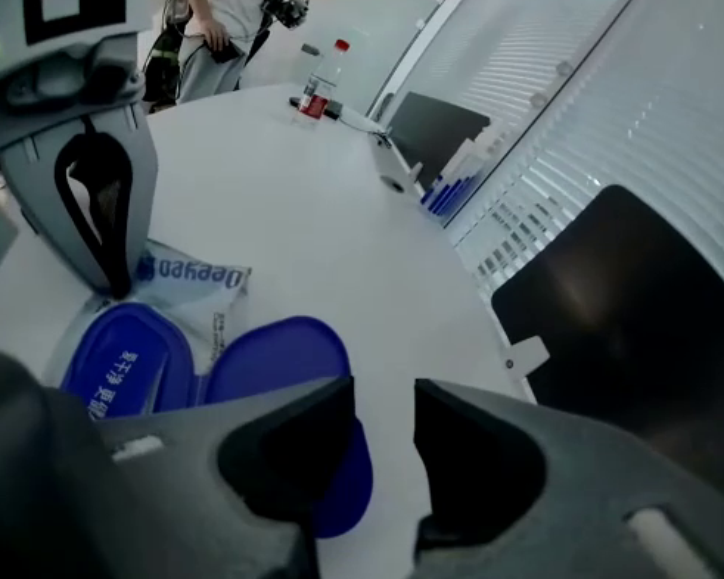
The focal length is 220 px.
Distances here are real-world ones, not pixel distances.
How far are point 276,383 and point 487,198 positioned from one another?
0.453 meters

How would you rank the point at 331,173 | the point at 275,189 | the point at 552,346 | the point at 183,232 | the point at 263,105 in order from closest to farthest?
the point at 183,232 → the point at 552,346 → the point at 275,189 → the point at 331,173 → the point at 263,105

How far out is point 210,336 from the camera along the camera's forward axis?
0.125m

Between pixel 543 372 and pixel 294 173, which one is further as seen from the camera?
pixel 294 173

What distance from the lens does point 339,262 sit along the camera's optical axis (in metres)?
0.235

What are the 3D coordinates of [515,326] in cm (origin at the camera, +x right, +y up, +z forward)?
(19.7, -5.2, 25.0)

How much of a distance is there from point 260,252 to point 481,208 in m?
0.402

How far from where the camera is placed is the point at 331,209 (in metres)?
0.288

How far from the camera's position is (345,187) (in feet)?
1.148

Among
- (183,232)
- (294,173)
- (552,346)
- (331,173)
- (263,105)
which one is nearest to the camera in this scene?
(183,232)

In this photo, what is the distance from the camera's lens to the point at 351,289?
0.221 metres

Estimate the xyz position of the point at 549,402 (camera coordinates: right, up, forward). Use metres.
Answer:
(0.203, -0.134, 0.187)

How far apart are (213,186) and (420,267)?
0.915 ft

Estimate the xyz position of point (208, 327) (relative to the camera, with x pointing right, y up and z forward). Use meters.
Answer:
(-0.095, -0.025, 0.126)

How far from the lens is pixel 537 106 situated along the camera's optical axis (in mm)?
254

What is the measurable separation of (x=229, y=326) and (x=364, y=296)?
0.414ft

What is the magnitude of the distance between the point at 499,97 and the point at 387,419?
2.151ft

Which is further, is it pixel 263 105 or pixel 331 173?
pixel 263 105

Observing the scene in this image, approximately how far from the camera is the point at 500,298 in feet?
0.915

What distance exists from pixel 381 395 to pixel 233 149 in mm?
357

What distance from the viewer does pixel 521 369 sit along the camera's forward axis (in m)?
0.227

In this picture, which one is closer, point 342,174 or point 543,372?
point 543,372

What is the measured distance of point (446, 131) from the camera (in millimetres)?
475
